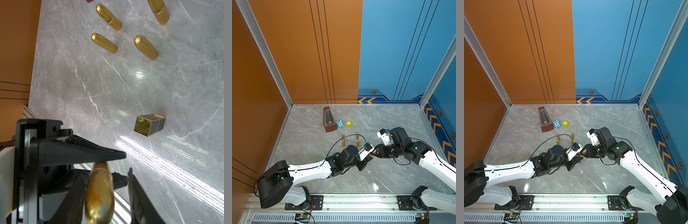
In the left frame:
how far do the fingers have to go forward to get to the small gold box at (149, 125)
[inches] 3.3 in
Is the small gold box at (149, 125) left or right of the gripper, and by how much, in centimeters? 5.8 cm right
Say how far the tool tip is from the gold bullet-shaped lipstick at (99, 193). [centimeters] 1.9 cm
